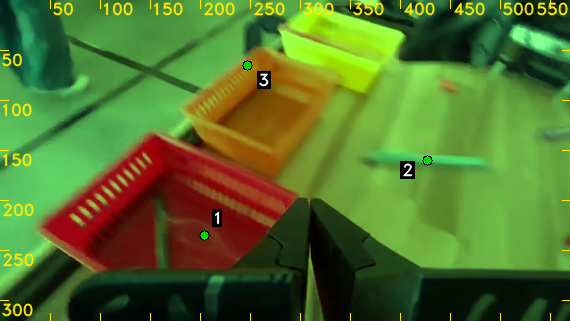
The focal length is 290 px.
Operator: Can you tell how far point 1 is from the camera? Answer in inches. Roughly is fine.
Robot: 10
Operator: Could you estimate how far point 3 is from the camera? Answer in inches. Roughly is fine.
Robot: 14
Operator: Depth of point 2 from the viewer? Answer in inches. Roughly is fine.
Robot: 13
